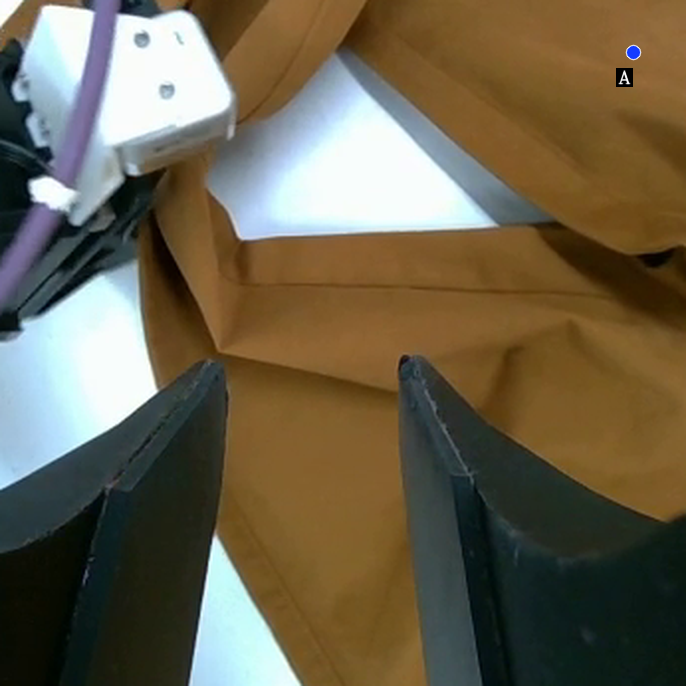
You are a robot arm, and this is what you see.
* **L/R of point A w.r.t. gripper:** right
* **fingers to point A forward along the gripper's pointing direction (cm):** 22.3
